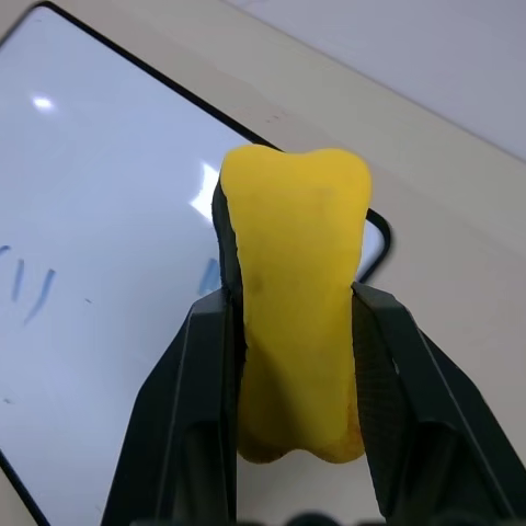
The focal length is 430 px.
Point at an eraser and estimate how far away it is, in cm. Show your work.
Location: (297, 296)
Edge pixels: (292, 450), (296, 154)
Size in pixels = sqrt((296 - 292)^2 + (450 - 154)^2) = 296 px
Actual size ≈ 6.6 cm
Depth = focal length * actual size / size in pixels = 430 * 6.6 / 296 = 9.6 cm
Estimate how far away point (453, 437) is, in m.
0.062
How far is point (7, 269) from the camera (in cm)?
25.0
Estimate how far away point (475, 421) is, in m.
0.063
